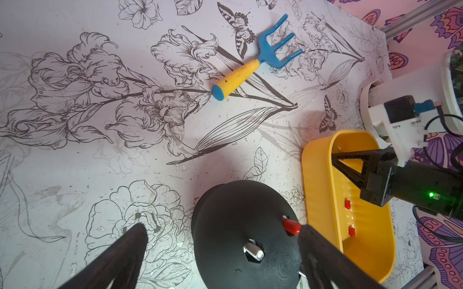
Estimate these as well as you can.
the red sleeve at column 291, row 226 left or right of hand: Right
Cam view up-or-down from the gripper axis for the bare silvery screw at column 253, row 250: Down
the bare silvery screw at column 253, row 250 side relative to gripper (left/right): Right
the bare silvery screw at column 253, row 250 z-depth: 5 inches
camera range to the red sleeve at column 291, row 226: 5 inches
